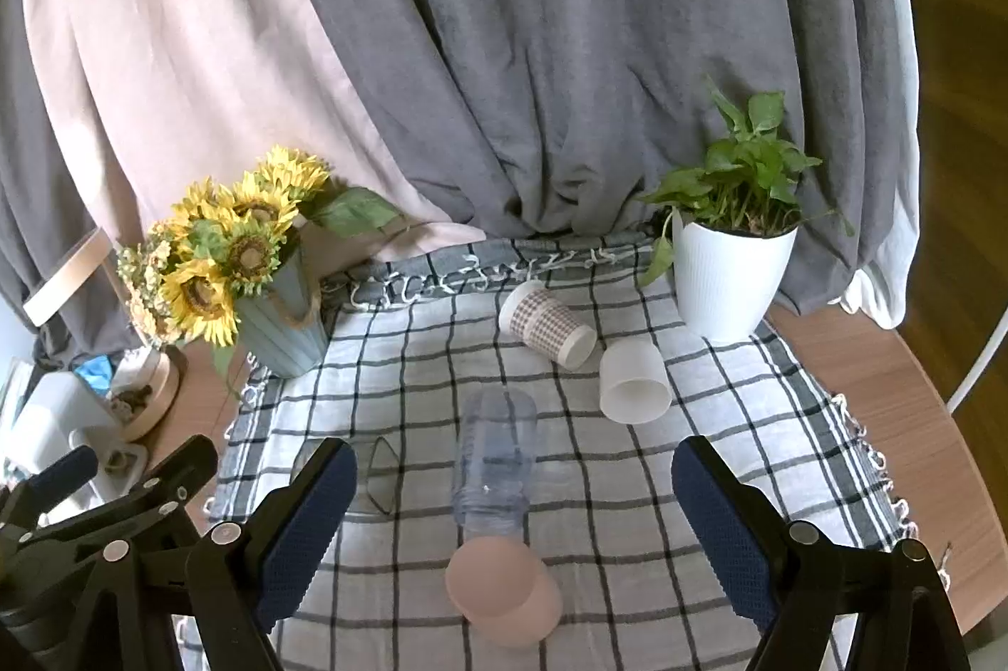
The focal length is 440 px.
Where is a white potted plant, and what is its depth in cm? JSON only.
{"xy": [732, 259], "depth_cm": 38.4}
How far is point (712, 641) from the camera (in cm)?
24.6
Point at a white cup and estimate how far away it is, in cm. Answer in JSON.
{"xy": [634, 381], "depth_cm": 37.8}
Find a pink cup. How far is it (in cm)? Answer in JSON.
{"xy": [502, 591], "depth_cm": 22.2}
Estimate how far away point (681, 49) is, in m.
0.394
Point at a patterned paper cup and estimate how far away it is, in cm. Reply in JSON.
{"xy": [547, 323], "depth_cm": 46.2}
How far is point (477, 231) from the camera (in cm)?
63.4
